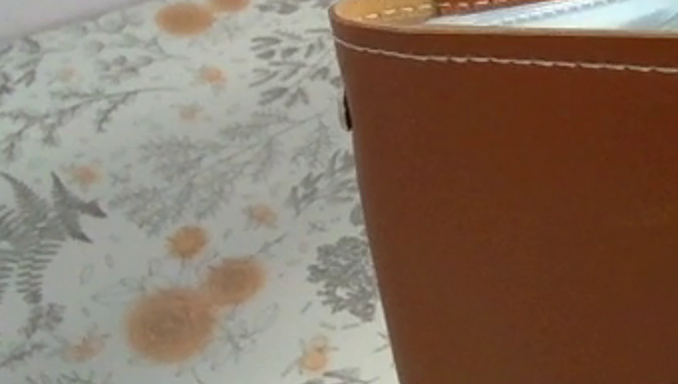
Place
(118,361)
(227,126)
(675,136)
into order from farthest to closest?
1. (227,126)
2. (118,361)
3. (675,136)

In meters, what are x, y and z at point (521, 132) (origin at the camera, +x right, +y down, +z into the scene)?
(0.023, -0.007, 0.106)

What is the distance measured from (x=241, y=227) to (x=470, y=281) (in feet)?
1.344

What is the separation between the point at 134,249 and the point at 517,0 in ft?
1.361

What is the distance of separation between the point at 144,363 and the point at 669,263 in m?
0.399

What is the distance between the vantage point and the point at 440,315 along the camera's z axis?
0.137m

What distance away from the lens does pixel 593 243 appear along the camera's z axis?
0.107 meters

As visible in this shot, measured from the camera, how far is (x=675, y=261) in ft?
0.326

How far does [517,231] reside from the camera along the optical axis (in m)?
0.115

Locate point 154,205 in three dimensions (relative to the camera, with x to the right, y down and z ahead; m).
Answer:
(-0.105, 0.007, 0.539)

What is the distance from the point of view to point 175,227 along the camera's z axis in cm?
52.9

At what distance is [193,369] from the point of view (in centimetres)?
46.6

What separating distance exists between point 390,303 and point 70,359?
0.356 m

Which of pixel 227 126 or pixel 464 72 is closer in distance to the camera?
pixel 464 72

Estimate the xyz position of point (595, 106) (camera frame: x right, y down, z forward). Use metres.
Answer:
(0.030, -0.010, 0.097)

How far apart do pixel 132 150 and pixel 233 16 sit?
15.2 centimetres

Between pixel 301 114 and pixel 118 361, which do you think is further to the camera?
pixel 301 114

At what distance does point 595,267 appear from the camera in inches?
4.28

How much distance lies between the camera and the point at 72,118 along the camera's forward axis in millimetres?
585

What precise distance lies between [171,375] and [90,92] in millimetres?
223

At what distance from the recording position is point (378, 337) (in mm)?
482

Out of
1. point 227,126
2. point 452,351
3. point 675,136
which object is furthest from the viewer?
point 227,126

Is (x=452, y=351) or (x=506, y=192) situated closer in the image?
(x=506, y=192)
